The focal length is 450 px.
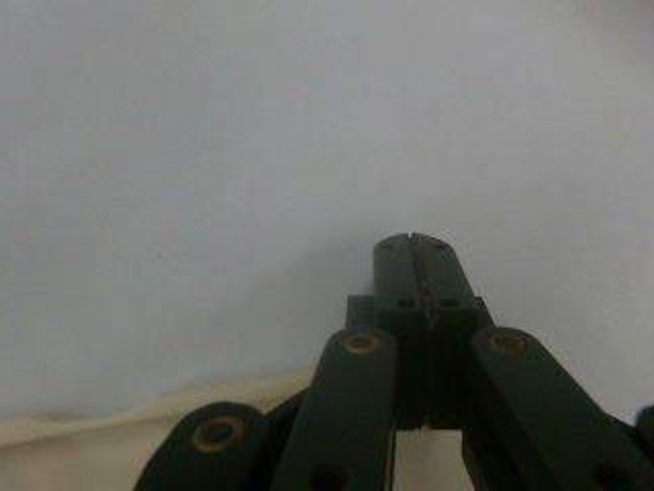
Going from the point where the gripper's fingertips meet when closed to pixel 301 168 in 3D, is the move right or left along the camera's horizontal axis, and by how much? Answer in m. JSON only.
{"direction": "left", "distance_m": 0.026}

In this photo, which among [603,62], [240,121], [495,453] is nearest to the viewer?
[495,453]

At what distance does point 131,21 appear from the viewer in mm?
124

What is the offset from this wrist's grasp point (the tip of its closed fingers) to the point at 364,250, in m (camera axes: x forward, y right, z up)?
(0.001, -0.010, 0.006)

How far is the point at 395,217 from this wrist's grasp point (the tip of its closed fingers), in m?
0.02

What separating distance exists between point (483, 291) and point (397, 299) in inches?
1.84

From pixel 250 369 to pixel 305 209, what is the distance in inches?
1.60

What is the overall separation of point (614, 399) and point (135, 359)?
117 millimetres

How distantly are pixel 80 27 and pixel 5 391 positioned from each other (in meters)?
0.09

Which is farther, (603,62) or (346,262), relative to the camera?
(603,62)

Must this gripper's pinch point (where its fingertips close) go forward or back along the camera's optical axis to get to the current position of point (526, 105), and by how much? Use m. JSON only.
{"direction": "forward", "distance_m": 0.022}

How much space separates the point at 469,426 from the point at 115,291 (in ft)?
0.26

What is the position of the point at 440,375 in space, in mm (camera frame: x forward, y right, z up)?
(74, 19, -22)

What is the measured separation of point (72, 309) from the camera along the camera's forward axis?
0.10 metres

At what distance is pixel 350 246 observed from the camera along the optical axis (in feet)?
0.37

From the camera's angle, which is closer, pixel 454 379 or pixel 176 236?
pixel 454 379

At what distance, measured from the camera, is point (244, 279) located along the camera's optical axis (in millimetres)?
107

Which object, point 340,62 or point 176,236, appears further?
point 340,62

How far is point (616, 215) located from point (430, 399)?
9.4 cm

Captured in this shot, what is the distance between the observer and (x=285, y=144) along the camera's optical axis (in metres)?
0.12

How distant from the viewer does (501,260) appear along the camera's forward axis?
0.12 metres

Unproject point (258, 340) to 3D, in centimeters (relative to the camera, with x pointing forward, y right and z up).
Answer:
(10.3, -1.5, -2.2)

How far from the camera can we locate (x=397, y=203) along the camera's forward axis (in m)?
0.12

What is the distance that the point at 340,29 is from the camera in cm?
13.3

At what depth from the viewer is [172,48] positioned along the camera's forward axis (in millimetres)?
123

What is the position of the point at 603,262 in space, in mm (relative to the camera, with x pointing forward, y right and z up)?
(121, 80, -5)

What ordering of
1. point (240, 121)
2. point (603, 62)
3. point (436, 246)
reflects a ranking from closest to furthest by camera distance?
point (436, 246)
point (240, 121)
point (603, 62)
